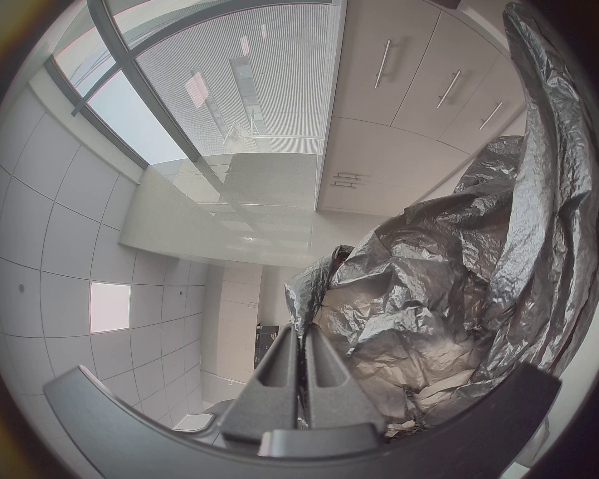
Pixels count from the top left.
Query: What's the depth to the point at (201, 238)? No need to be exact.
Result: Approx. 118 centimeters
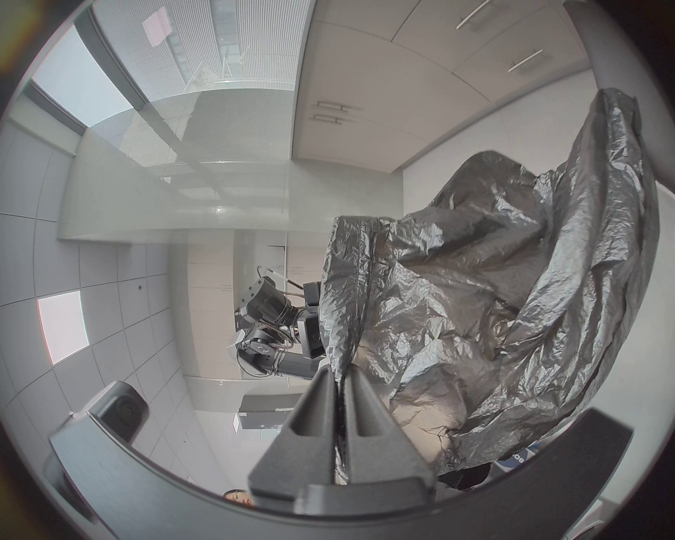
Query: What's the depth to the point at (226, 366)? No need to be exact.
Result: Approx. 230 centimeters
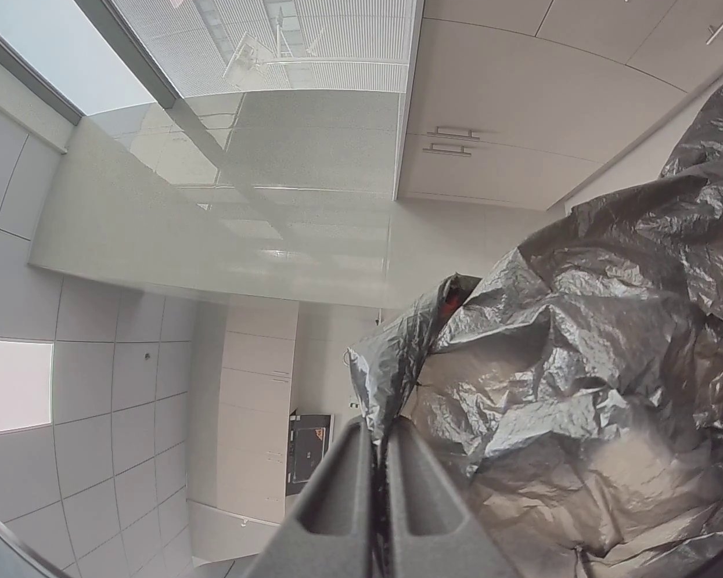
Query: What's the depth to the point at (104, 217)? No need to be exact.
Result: Approx. 121 centimeters
